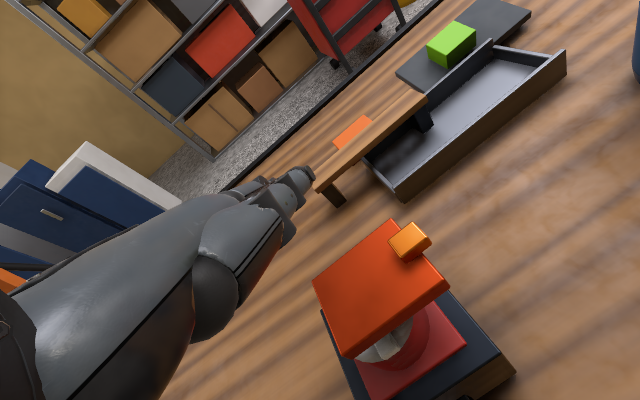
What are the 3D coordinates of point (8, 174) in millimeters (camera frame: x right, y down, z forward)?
(-3277, -268, 3048)

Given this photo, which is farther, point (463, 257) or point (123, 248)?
point (463, 257)

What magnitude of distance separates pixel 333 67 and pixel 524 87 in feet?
9.127

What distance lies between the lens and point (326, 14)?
224.3cm

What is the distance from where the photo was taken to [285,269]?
539 millimetres

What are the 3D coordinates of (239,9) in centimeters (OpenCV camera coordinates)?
(-86.9, -205.5, 312.5)

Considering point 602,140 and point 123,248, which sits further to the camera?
point 602,140

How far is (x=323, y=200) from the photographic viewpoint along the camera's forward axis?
58.5 cm

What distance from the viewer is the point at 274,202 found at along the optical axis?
0.122 metres

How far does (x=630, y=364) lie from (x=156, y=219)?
0.370 metres

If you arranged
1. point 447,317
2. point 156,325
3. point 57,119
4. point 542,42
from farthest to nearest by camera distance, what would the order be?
point 57,119, point 542,42, point 447,317, point 156,325

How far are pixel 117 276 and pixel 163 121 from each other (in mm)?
3469

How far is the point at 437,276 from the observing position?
0.194 m

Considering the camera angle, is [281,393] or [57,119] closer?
[281,393]

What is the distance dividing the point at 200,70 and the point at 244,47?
26.58 inches

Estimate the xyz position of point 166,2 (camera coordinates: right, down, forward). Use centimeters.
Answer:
(-153.5, -197.5, 289.7)

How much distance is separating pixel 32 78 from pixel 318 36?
380.9cm

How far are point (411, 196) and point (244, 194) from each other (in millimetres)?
363

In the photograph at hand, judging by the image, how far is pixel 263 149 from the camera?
2885 millimetres

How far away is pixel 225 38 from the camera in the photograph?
2.898 meters

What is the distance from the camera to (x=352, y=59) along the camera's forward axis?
2855 millimetres

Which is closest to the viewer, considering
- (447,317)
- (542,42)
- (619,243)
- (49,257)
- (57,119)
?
(447,317)

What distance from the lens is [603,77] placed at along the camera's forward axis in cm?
39.2
